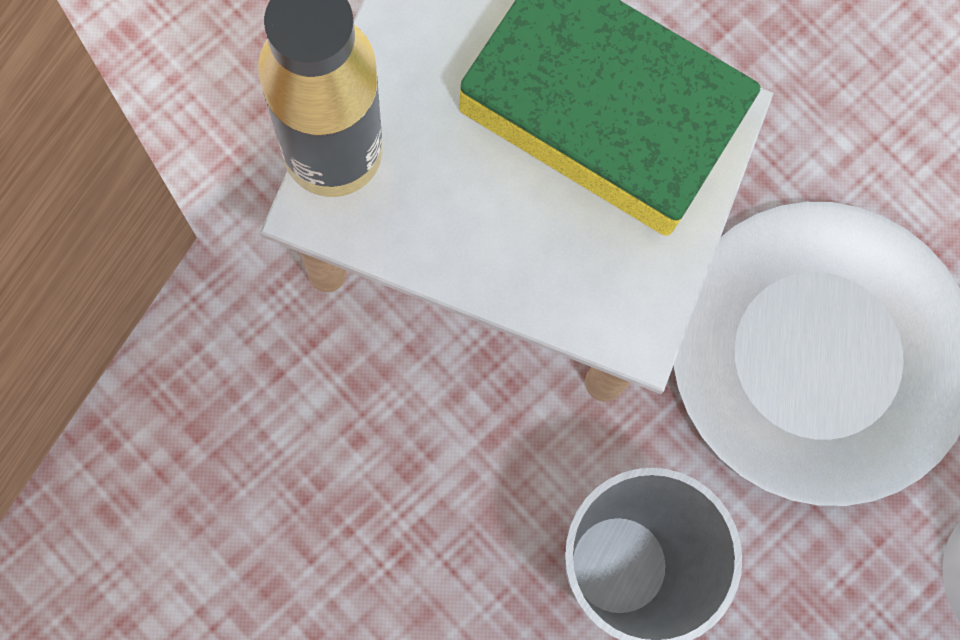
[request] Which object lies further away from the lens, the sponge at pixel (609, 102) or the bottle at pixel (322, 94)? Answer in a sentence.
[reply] Comparing how far the sponge at pixel (609, 102) and the bottle at pixel (322, 94) are from the camera, the farther is the sponge.
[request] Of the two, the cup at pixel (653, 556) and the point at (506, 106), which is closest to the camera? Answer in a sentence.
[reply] In this photo, of the cup at pixel (653, 556) and the point at (506, 106), the one closer to the camera is the point at (506, 106).
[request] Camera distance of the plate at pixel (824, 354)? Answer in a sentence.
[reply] The z-distance from the camera to the plate at pixel (824, 354) is 696 mm.
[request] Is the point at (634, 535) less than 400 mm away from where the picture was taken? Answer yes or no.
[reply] no
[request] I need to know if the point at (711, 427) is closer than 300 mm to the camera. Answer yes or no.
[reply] no
